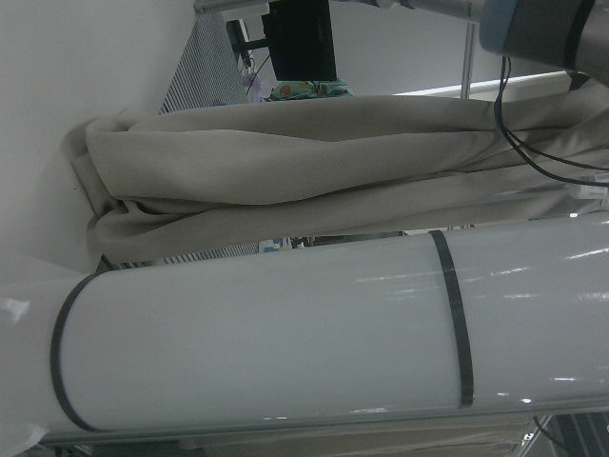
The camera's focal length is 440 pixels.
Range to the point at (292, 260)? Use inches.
Approx. 12.2 in
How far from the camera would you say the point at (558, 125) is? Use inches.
Approx. 26.5 in
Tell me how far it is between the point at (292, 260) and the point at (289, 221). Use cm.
Approx. 35.7 cm
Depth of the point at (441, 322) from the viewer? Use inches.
Approx. 10.2 in
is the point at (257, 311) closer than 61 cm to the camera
Yes
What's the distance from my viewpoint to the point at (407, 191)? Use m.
Approx. 0.663 m
